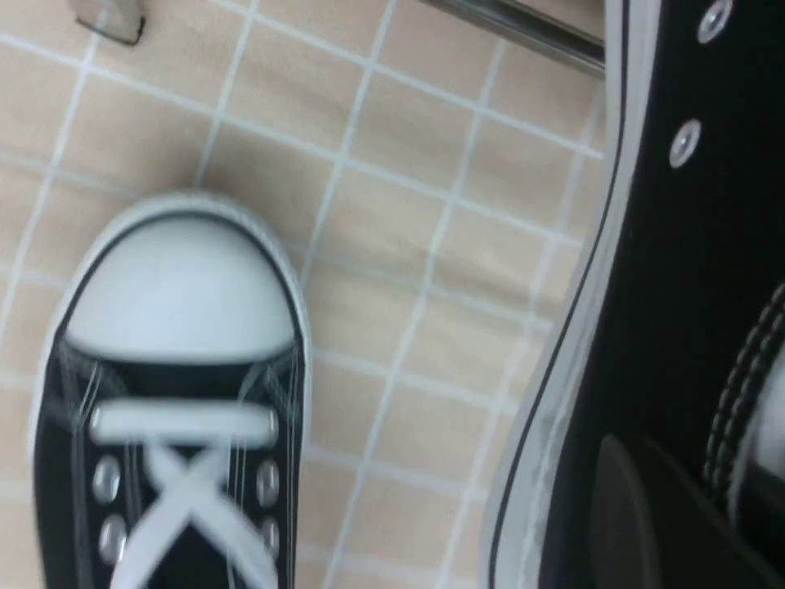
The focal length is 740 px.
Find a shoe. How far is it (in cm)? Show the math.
Location: (170, 418)
Edge pixels: (37, 391), (310, 391)
Size in the image = 310 - 37 = 273 px
True size ≈ 9.2 cm
Distance from the camera = focal length · true size / size in the image = 740 · 9.2 / 273 = 24.9 cm
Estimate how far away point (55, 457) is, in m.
0.24
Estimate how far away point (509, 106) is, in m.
0.31
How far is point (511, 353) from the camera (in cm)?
31.8
